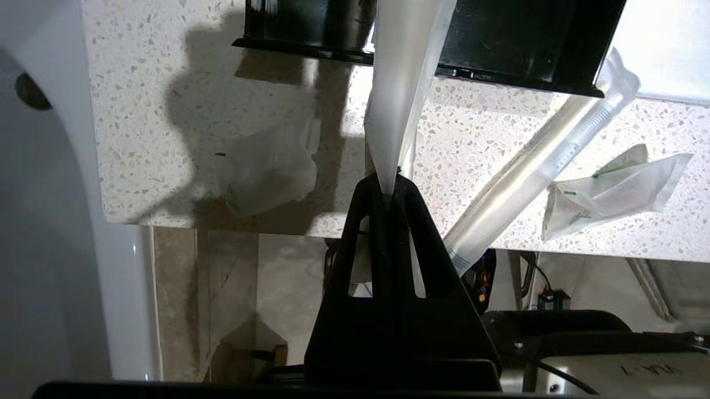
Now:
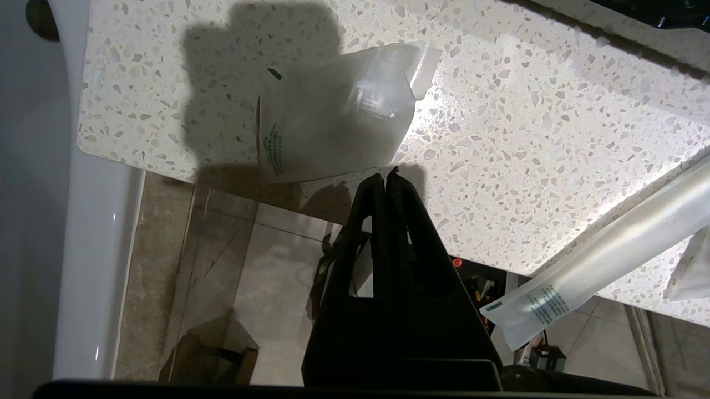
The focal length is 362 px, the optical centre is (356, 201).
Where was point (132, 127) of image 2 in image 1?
[138, 199]
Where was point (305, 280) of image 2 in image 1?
[316, 274]
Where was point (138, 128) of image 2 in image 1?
[142, 199]
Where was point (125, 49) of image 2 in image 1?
[122, 151]
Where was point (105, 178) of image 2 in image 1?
[120, 225]
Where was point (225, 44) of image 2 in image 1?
[187, 134]
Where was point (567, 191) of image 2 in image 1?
[448, 180]
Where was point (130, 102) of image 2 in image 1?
[133, 184]
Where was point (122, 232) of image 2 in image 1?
[144, 266]
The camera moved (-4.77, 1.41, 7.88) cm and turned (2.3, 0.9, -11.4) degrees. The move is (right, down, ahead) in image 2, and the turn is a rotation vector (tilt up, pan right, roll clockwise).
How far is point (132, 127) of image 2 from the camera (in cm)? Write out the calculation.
In image 1: (138, 199)
Lens distortion: small
Corrected for the turn = (138, 199) rotated by (-2.3, -0.9, 11.4) degrees = (134, 170)
Parallax in y = 170 - 127 = 43 px
Pixels from centre = 170 - 201 = -31 px
Depth = (focal length × move down - pixels from centre × move ahead) / parallax = (362 × 1.41 - (-31) × 7.88) / 43 = (510.42 - (-244.28)) / 43 = 754.7 / 43 = 17.6 cm
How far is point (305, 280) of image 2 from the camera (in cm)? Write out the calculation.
In image 1: (316, 274)
Lens distortion: small
Corrected for the turn = (316, 274) rotated by (-2.3, -0.9, 11.4) degrees = (295, 279)
Parallax in x = 295 - 305 = -10 px
Pixels from centre = 295 - 356 = -61 px
Depth = (focal length × move right - pixels from centre × move ahead) / parallax = (362 × (-4.77) - (-61) × 7.88) / (-10) = (-1726.74 - (-480.68)) / (-10) = -1246.06 / (-10) = 124.6 cm
